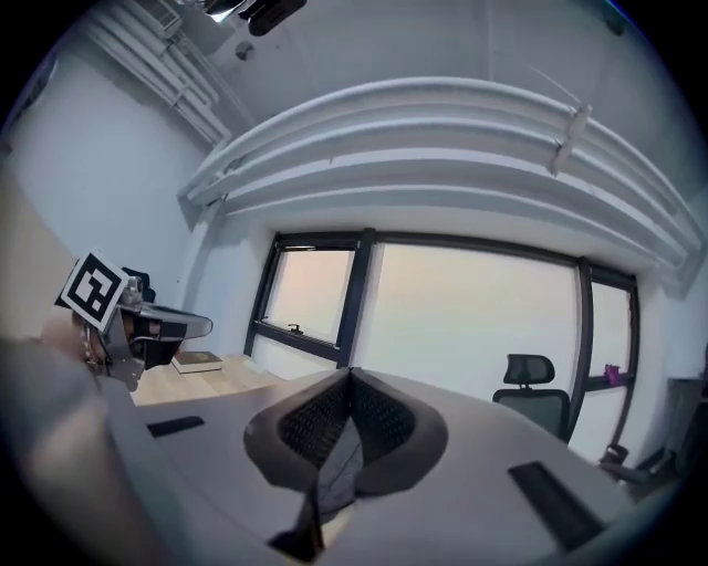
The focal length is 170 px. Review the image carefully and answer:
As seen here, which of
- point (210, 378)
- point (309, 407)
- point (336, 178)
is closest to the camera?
point (309, 407)

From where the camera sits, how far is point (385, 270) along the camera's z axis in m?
1.11

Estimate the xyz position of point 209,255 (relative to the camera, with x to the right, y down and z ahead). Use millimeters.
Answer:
(-1486, -315, 1391)

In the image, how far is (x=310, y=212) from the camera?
1.06 m

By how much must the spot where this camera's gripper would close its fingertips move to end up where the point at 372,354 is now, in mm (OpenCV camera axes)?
(122, 376, 899)

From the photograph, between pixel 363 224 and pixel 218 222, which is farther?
pixel 218 222

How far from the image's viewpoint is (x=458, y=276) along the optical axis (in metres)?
0.94

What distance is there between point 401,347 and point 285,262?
115.3 cm

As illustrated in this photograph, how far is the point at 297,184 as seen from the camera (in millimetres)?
1080

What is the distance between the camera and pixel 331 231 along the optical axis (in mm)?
1258

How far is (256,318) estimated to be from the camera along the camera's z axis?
130.7cm

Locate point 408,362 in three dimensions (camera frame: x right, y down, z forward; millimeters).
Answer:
(327, 452, 920)

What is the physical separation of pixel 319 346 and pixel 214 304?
992 millimetres

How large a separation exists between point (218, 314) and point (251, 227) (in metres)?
0.77

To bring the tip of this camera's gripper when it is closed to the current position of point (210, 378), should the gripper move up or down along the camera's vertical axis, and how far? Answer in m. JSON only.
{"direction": "down", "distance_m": 0.341}

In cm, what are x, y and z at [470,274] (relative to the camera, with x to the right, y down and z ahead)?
(72.5, -7.3, 91.3)

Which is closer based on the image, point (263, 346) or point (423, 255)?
point (423, 255)

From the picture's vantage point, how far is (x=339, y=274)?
120.4cm

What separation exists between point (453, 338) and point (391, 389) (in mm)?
1003

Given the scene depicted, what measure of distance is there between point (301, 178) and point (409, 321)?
3.944 feet

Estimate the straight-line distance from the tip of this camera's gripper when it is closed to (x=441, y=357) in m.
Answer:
0.98

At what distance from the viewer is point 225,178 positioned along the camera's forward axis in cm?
97.8

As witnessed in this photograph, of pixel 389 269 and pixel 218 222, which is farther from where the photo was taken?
pixel 218 222

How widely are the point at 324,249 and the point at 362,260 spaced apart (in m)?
0.35

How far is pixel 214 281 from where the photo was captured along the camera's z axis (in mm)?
1247

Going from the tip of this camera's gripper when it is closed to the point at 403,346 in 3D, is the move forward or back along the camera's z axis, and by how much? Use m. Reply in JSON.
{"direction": "forward", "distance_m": 0.848}

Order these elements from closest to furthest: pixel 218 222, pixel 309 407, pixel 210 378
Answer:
pixel 309 407 < pixel 210 378 < pixel 218 222
